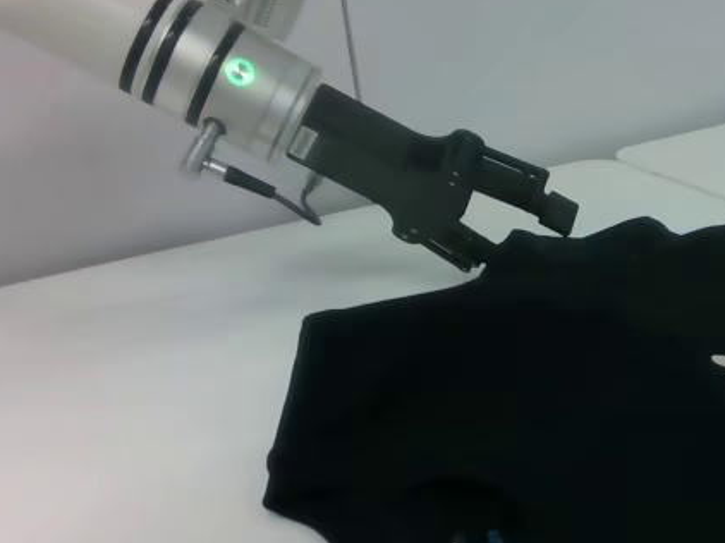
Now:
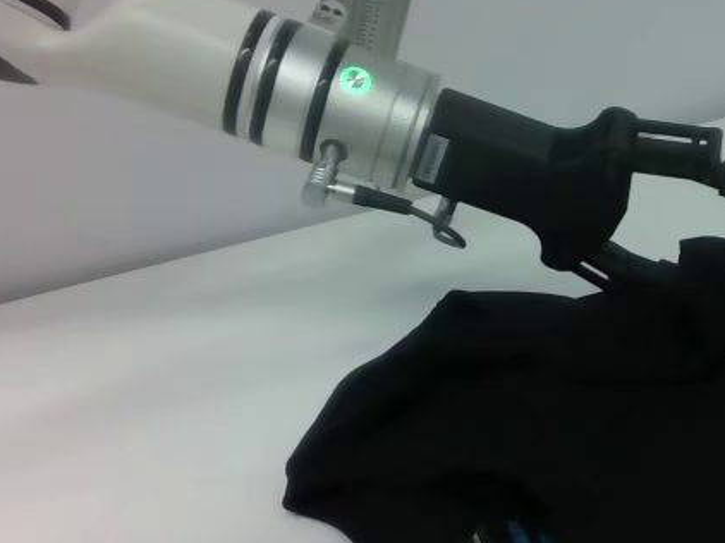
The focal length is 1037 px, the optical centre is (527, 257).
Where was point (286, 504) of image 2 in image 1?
[265, 504]
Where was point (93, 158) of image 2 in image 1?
[84, 146]
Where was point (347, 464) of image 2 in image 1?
[328, 466]
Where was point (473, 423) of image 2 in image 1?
[456, 428]
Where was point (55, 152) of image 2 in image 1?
[46, 138]
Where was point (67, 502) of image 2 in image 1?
[45, 495]
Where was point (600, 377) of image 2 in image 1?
[586, 385]
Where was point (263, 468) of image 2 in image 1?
[244, 467]
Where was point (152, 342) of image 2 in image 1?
[136, 334]
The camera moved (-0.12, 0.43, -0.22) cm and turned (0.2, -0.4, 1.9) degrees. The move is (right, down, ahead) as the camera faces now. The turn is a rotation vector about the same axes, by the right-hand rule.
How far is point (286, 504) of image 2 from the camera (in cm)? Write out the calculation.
Same point in image 1: (265, 504)
Lens distortion: small
Corrected for the turn = (265, 504) rotated by (-0.2, 0.4, -1.9) degrees = (281, 516)
Parallax in y = 516 − 504 = 12 px
Pixels from centre = 516 − 257 = 259 px
Depth = (focal length × move down − pixels from centre × move ahead) ÷ parallax = (1037 × 0.43 − 259 × (-0.22)) ÷ 12 = (445.91 − (-56.98)) ÷ 12 = 502.89 ÷ 12 = 41.9 cm
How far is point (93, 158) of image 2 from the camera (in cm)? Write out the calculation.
Same point in image 1: (84, 146)
Lens distortion: small
Corrected for the turn = (84, 146) rotated by (-0.2, 0.4, -1.9) degrees = (89, 165)
Parallax in y = 165 − 158 = 7 px, too small to triangulate
Depth ≈ 71.3 cm
